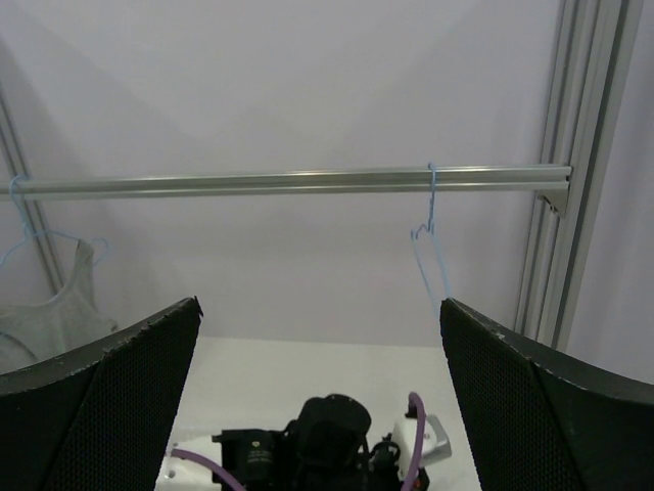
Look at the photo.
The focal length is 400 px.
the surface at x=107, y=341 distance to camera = 4.0 inches
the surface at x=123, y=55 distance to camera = 33.1 inches
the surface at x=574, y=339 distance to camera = 25.2 inches
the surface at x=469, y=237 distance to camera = 35.3 inches
